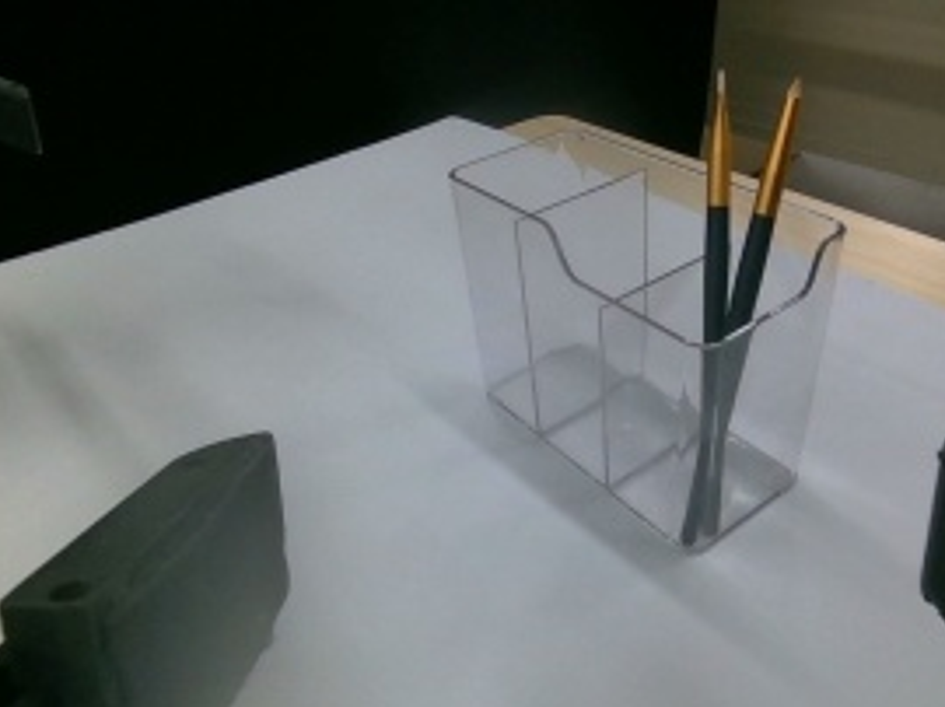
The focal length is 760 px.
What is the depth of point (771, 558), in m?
0.251
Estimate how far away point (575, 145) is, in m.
0.293
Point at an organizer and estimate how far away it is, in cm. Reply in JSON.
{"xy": [638, 393], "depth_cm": 23.3}
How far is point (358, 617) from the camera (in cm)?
24.7
